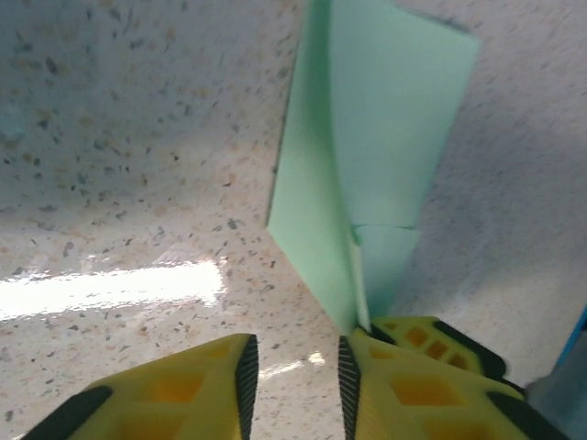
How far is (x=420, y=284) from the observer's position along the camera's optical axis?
0.23 metres

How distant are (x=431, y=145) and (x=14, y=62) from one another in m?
0.17

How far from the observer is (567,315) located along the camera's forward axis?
18.59 inches

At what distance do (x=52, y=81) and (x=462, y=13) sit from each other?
0.17 metres

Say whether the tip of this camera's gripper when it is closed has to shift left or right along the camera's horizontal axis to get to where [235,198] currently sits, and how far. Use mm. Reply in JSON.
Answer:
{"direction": "left", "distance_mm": 23}

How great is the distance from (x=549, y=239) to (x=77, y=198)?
380mm

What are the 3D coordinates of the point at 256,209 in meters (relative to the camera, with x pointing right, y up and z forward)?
(-0.015, 0.004, 0.141)

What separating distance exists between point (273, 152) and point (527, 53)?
17.1 cm

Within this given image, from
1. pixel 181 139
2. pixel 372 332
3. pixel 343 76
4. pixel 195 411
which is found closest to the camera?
pixel 195 411

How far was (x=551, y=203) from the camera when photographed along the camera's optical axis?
0.30 m

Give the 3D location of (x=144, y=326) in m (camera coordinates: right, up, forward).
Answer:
(-0.056, -0.040, 0.133)

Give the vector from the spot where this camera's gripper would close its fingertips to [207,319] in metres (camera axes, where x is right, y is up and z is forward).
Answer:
(-0.037, -0.007, 0.055)

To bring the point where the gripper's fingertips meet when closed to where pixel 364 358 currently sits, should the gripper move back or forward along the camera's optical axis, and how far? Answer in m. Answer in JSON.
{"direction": "back", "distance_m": 0.020}

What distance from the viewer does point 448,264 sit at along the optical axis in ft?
0.80

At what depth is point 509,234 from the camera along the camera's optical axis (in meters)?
0.28

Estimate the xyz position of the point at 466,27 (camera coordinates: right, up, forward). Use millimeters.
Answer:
(82, 91, 168)

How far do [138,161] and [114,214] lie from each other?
0.061 ft

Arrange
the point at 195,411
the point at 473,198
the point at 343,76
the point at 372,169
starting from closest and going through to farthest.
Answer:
the point at 195,411, the point at 343,76, the point at 372,169, the point at 473,198

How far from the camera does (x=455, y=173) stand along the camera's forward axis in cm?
20.7

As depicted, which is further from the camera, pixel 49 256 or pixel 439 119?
pixel 439 119

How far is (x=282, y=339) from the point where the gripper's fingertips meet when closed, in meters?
0.09

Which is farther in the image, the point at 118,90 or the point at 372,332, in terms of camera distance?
the point at 372,332

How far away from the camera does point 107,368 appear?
0.13m

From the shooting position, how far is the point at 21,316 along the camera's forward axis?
109 millimetres

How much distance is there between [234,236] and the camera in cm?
14.0

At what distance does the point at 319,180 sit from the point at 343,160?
0.047 feet

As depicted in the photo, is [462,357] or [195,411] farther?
[462,357]
